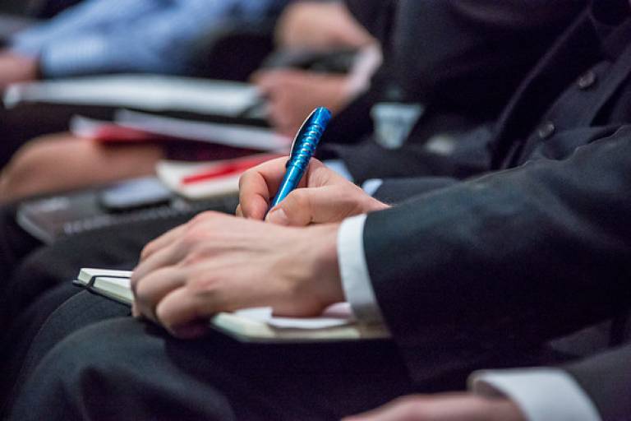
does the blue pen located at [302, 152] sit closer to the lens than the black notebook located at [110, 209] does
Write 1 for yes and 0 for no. 1
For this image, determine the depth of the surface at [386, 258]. 76.2 centimetres
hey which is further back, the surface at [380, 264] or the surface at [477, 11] the surface at [477, 11]
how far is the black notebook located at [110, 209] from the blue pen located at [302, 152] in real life 41.8 centimetres
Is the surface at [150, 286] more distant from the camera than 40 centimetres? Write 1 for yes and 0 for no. 1
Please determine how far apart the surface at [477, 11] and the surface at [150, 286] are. 46.2 centimetres
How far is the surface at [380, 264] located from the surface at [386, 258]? 0.5 centimetres
